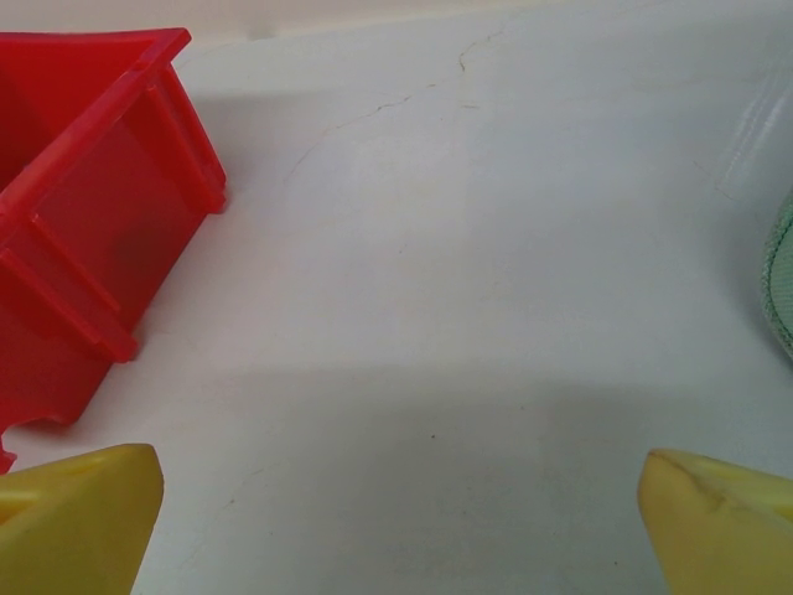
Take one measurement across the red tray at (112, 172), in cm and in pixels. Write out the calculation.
Real size ≈ 14.3 cm
Opposite edges: (112, 34), (112, 363)
Size in the image = 363 - 34 = 329 px
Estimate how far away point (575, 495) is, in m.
0.149
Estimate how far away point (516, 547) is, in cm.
14.3
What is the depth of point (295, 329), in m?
0.202
